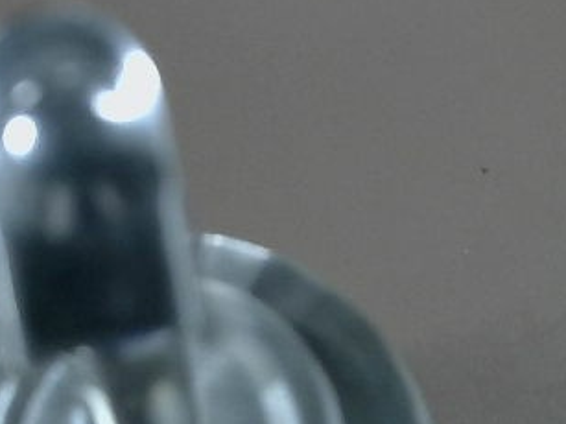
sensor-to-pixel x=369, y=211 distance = 28 centimetres
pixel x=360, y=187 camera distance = 29 centimetres
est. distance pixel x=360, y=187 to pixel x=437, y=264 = 4 centimetres
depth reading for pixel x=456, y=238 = 28 centimetres
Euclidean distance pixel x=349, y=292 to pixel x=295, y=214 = 3 centimetres
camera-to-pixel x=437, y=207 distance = 29 centimetres
